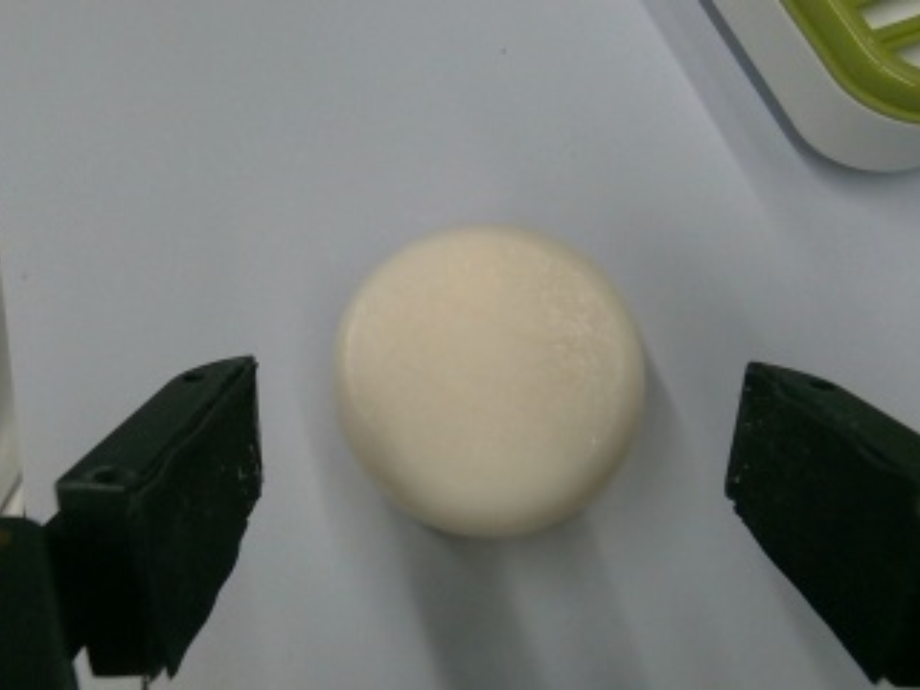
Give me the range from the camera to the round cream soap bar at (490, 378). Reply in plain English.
The camera is separated from the round cream soap bar at (490, 378) by 121 millimeters.
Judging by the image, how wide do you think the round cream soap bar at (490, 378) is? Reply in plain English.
The real-world width of the round cream soap bar at (490, 378) is close to 61 millimeters.
